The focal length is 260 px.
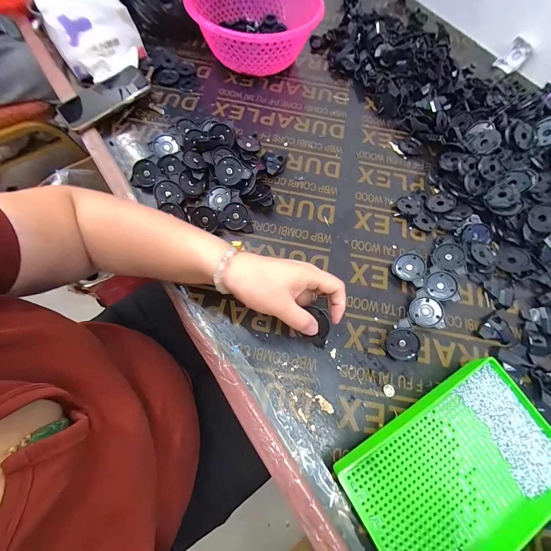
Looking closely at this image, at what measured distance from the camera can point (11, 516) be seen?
0.15 metres

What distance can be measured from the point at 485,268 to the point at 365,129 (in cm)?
33.8

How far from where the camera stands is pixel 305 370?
13.74 inches

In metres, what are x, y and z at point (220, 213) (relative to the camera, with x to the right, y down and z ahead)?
(-0.084, -0.095, 0.394)

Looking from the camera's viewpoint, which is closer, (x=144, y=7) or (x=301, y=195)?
(x=301, y=195)

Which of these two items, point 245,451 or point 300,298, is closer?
point 300,298

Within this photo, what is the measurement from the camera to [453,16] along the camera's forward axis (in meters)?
1.00

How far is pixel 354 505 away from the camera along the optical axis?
0.29 m

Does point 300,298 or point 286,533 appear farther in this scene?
point 286,533

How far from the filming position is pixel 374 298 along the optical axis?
0.39 meters

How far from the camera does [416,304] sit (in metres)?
0.37

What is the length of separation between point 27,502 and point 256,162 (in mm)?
455

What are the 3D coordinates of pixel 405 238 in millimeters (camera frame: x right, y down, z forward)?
(217, -62, 432)

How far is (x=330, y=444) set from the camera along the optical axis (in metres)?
0.32

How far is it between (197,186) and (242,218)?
94mm

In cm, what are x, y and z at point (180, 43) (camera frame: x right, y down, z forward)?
(-20.8, -50.9, 56.7)

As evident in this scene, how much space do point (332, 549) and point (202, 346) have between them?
26.6 cm

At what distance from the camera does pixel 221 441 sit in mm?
422

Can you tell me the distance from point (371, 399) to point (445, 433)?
9.2 centimetres

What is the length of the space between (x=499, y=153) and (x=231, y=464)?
675 millimetres

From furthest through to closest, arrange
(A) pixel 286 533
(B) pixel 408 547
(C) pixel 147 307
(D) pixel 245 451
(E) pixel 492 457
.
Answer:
(A) pixel 286 533
(C) pixel 147 307
(D) pixel 245 451
(E) pixel 492 457
(B) pixel 408 547

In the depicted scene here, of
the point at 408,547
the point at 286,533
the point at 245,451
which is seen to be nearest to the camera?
the point at 408,547

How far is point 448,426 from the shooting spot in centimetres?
32.2
